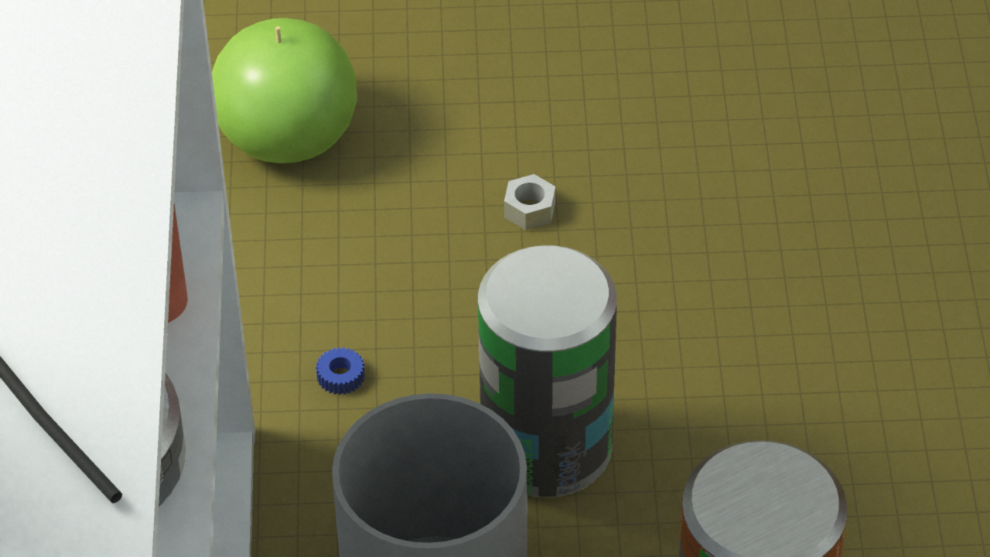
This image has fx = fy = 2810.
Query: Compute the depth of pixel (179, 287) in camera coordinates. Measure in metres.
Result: 1.23
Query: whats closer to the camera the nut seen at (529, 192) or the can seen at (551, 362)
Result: can
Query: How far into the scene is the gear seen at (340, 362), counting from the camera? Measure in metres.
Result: 1.46
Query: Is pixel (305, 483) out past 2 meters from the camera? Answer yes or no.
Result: No
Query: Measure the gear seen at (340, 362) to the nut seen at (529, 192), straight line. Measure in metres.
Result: 0.15
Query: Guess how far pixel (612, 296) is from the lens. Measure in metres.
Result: 1.33
